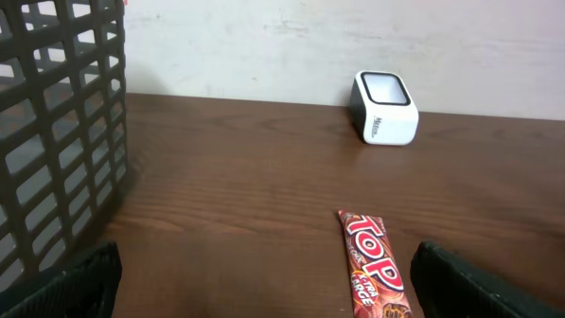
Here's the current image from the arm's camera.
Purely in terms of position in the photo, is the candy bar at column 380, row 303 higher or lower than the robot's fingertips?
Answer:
Lower
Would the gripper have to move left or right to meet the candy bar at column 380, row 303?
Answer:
Right!
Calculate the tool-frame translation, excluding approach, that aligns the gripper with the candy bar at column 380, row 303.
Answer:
Right 96 millimetres / down 152 millimetres
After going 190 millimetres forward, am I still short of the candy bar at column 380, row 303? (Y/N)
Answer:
N
